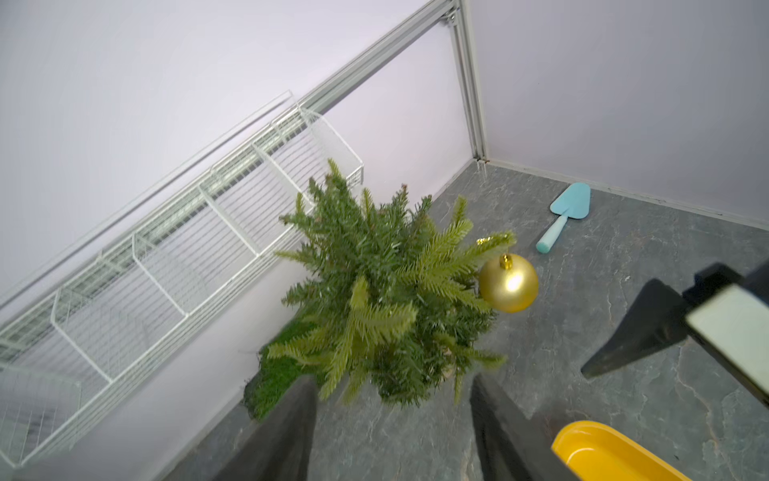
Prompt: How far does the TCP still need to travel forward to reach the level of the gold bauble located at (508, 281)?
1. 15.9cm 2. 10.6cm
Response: 1. 15.9cm

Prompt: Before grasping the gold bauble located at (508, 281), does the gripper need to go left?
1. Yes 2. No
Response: 2. No

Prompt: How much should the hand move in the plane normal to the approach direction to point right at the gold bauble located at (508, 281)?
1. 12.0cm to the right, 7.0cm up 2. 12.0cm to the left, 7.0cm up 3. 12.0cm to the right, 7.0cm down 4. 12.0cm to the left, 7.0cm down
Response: 3. 12.0cm to the right, 7.0cm down

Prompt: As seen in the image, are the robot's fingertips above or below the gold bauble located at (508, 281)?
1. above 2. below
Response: 2. below

